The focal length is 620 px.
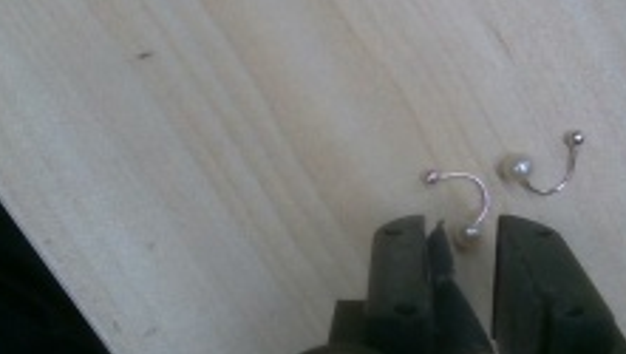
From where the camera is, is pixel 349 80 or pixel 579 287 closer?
pixel 579 287

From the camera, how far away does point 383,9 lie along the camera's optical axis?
11.5 cm

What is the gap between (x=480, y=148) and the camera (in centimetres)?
11.6

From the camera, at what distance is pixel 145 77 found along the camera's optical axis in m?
0.121

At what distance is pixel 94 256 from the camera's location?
0.126m

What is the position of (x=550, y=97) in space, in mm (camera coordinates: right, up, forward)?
(45, 15, 113)

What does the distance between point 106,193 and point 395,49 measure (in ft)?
0.201

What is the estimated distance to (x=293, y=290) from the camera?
12.3 cm

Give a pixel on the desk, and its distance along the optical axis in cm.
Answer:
(230, 41), 11.9 cm

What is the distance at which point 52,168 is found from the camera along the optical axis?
0.125 meters

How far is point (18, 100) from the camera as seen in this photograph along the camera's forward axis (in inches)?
4.89

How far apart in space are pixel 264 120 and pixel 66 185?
0.131ft

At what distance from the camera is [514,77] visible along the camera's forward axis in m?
0.114

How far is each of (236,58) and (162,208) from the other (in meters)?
0.032

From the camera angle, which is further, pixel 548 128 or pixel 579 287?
pixel 548 128

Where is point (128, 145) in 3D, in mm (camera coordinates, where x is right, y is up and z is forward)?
(-34, 6, 123)
